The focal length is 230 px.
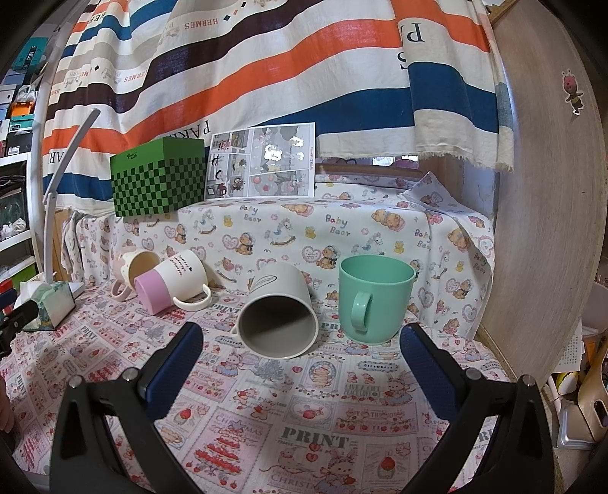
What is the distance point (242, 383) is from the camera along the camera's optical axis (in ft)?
0.664

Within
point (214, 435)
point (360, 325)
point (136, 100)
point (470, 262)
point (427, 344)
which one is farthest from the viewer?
point (136, 100)

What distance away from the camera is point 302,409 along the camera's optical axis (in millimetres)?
175

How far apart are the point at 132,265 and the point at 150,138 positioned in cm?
29.5

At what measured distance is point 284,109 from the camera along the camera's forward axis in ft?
1.330

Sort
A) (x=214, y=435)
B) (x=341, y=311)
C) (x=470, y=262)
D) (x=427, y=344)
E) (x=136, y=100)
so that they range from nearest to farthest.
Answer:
(x=427, y=344) < (x=214, y=435) < (x=341, y=311) < (x=470, y=262) < (x=136, y=100)

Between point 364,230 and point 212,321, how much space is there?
0.815ft

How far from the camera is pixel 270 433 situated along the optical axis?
15.0 centimetres

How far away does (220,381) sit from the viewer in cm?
20.1

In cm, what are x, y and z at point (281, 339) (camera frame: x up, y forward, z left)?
(-10.1, 27.2, 2.6)

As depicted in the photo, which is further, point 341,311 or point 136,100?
point 136,100

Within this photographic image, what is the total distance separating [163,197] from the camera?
336mm

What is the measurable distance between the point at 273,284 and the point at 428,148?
225 millimetres

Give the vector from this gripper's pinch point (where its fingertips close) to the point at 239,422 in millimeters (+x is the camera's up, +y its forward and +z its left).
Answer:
(-105, 29, 55)

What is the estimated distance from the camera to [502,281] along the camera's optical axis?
0.784ft

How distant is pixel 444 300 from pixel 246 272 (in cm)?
33.0

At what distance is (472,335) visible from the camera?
0.963ft

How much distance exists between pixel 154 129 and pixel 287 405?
562 millimetres

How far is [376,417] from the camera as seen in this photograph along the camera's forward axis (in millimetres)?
162

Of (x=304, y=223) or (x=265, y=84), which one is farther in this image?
(x=265, y=84)

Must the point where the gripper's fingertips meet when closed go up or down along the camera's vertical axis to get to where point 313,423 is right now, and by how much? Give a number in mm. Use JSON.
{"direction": "down", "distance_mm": 104}

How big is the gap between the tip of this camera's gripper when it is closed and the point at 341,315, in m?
0.155

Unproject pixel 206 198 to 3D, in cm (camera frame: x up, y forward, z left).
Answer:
(11.9, 44.2, 19.7)

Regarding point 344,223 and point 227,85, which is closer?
point 344,223

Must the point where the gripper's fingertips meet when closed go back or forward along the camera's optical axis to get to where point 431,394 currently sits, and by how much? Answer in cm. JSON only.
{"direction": "back", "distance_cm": 6.1}

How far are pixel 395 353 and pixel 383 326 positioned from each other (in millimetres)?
37

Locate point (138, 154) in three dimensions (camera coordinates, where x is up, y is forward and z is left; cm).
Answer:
(18.2, 31.1, 29.4)
